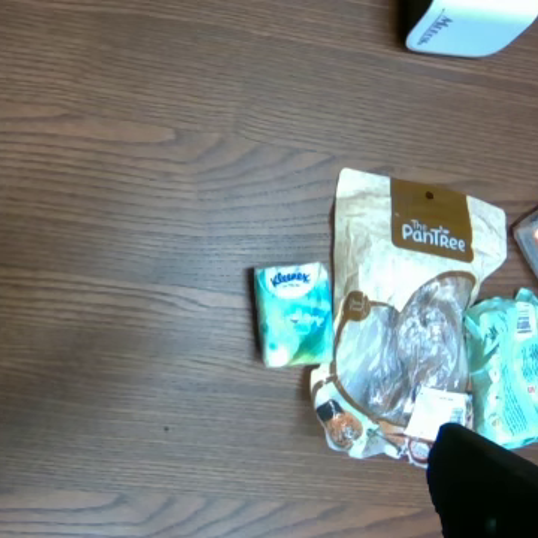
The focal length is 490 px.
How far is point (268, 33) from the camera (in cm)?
39.5
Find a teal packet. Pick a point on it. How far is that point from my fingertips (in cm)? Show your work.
Where the fingertips would meet: pixel (195, 442), depth: about 9.5 cm
Teal packet: pixel (517, 419), depth: about 38.6 cm
Ahead = object depth - fingertip depth = 38.6 - 9.5 = 29.1 cm
Right of the fingertips: about 25.6 cm
Down from the fingertips: about 8.6 cm
Straight-line distance = sqrt(ahead^2 + right^2 + down^2) = sqrt(29.1^2 + 25.6^2 + 8.6^2) = 39.7 cm
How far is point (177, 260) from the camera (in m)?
0.380
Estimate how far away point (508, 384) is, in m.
0.390
